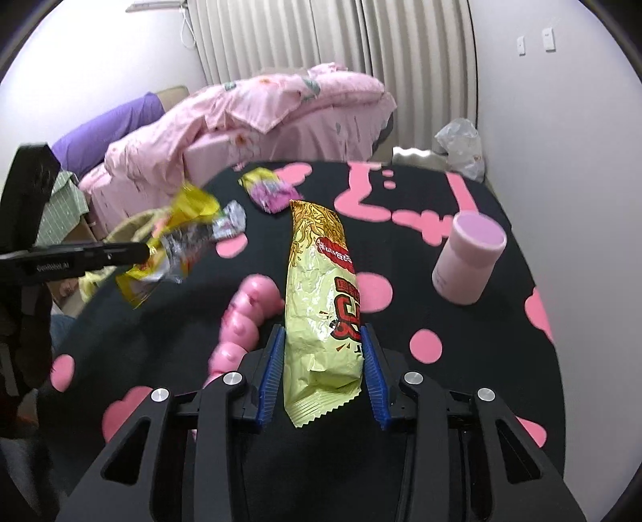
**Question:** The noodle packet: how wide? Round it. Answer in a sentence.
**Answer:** To fit around the noodle packet, the fingers should spread 0.04m.

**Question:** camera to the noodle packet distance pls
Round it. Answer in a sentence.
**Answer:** From the lens, the noodle packet is about 0.12m away.

